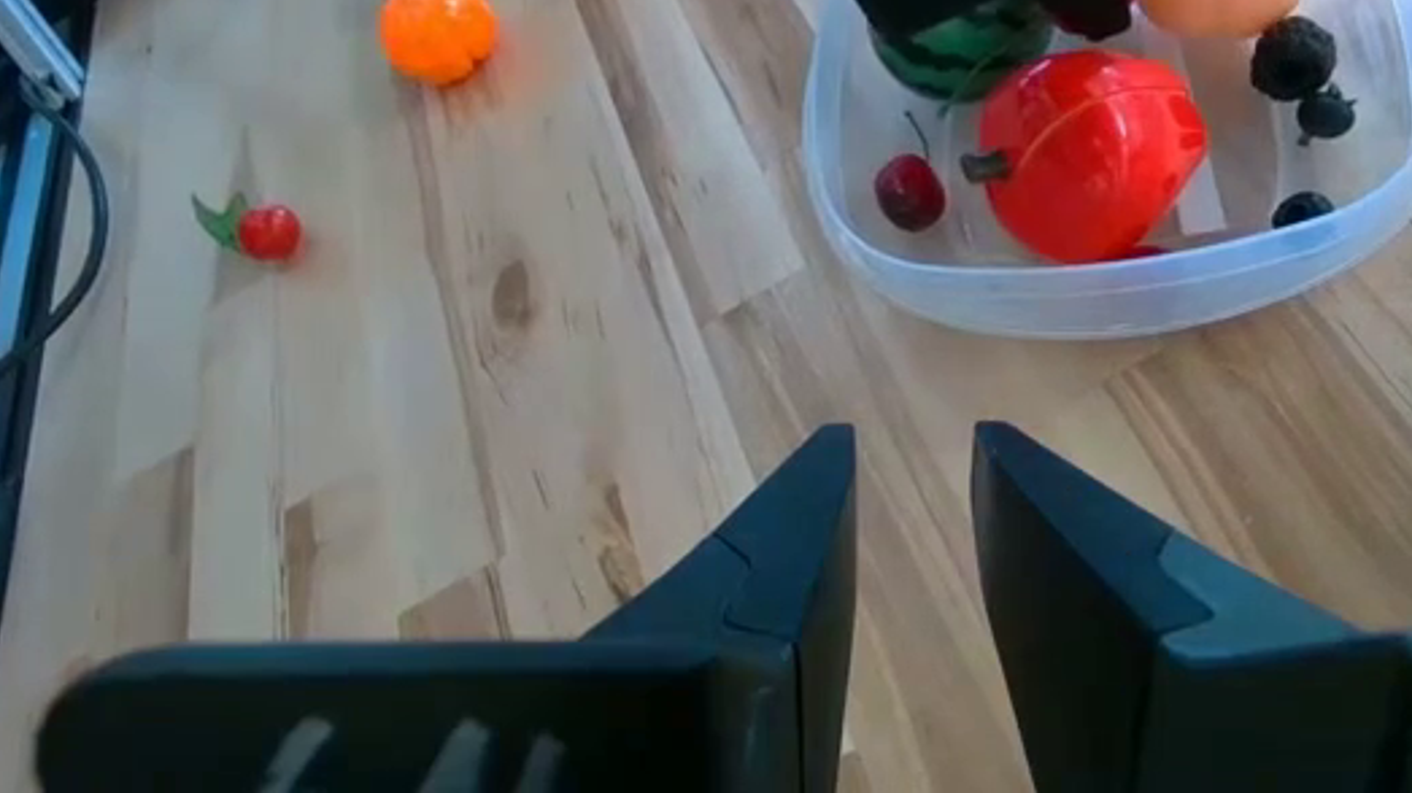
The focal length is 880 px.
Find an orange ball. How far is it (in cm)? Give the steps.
Location: (436, 14)
Endpoints: (382, 29), (495, 29)
Size in pixels = 495 − 382 = 113 px
Real size ≈ 5.2 cm
Distance = focal length × real size ÷ size in pixels = 880 × 5.2 ÷ 113 = 40.5 cm
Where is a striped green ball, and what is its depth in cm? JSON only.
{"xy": [951, 60], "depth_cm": 28.3}
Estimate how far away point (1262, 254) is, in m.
0.240
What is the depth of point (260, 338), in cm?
38.9
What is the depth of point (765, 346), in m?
0.296
